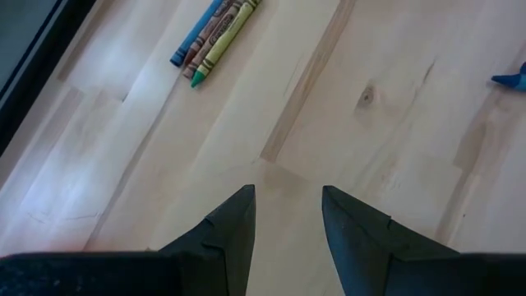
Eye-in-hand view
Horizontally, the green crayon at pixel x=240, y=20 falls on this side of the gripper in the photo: left
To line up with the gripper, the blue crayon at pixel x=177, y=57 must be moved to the right in this image.
